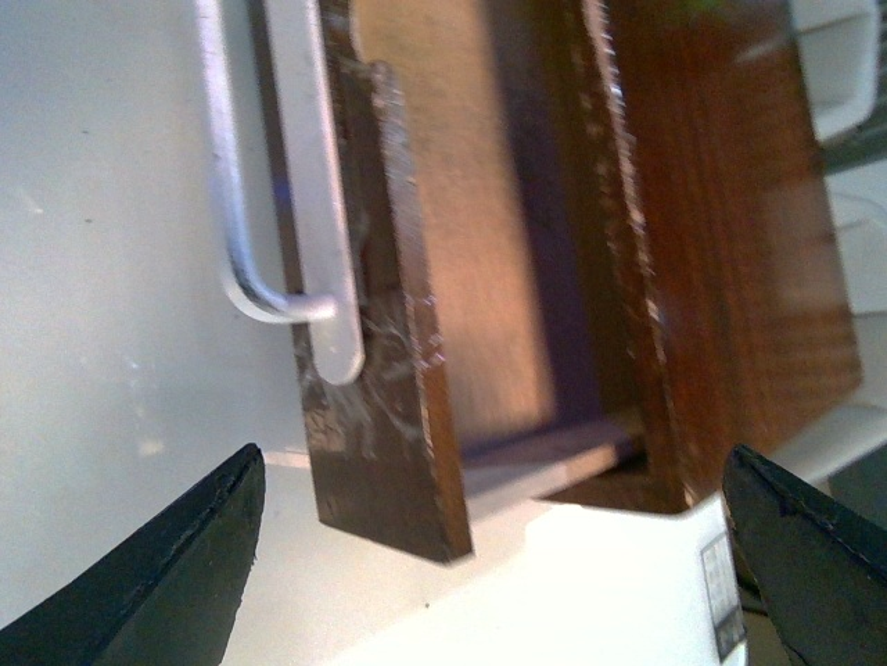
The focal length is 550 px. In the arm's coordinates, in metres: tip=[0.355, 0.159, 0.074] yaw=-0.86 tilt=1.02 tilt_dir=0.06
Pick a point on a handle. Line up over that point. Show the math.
Handle: at (298, 182)
Going straight down, the gripper lands at: (110, 456)
Offset right in the picture: about 0.003 m
Offset up in the picture: about 0.086 m
Picture right, in the arm's axes = (cos(yaw), sin(yaw)) = (cos(-0.86), sin(-0.86)) = (0.652, -0.758)
Picture up, in the arm's axes = (-sin(yaw), cos(yaw)) = (0.758, 0.652)
Move = offset right * picture right + offset up * picture up = 0.003 * (0.652, -0.758) + 0.086 * (0.758, 0.652) = (0.067, 0.054) m
Target = tip + move = (0.355, 0.159) + (0.067, 0.054) = (0.422, 0.213) m
Distance to move = sqrt(0.067^2 + 0.054^2) = 0.086 m
Lined up already (within 0.02 m)? 0.086 >= 0.02, so no
